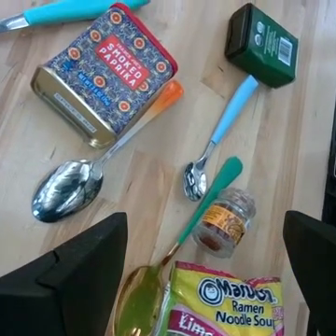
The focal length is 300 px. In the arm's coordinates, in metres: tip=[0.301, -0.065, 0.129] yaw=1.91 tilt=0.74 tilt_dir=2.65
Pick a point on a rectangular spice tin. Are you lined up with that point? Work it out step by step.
Rectangular spice tin: pixel (108, 69)
Where the gripper would land if lowered straight down: (88, 215)
Offset right in the picture ≈ -0.004 m
Offset up in the picture ≈ 0.098 m
Picture right, in the arm's axes = (cos(yaw), sin(yaw)) = (cos(1.91), sin(1.91)) = (-0.333, 0.943)
Picture up, in the arm's axes = (-sin(yaw), cos(yaw)) = (-0.943, -0.333)
Move = offset right × picture right + offset up × picture up = -0.004 × (-0.333, 0.943) + 0.098 × (-0.943, -0.333) = (-0.091, -0.036) m
New position = tip + move = (0.301, -0.065) + (-0.091, -0.036) = (0.210, -0.101) m
Distance to move = √((-0.091)² + (-0.036)²) = 0.098 m
Lined up (within 0.02 m)? 0.098 ≥ 0.02, so no
